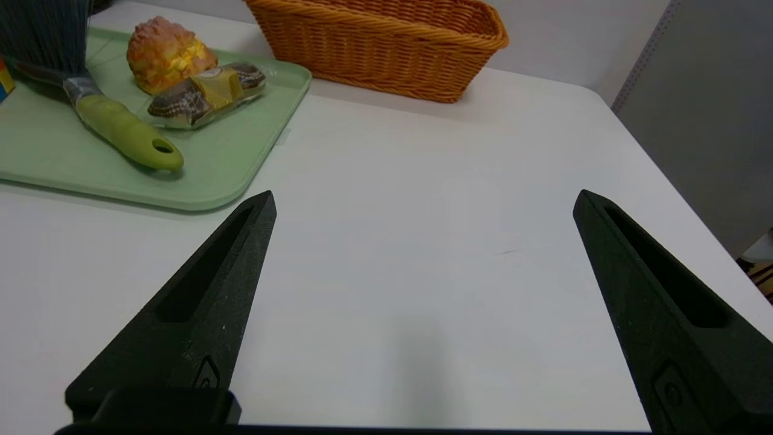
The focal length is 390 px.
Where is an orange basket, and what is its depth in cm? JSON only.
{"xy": [406, 47], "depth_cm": 41.1}
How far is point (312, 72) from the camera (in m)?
0.463
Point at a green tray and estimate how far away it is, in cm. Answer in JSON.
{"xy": [55, 154], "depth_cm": 28.8}
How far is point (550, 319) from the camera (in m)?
0.247
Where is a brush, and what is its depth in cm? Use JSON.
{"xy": [44, 25], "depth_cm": 30.3}
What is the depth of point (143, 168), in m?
0.292
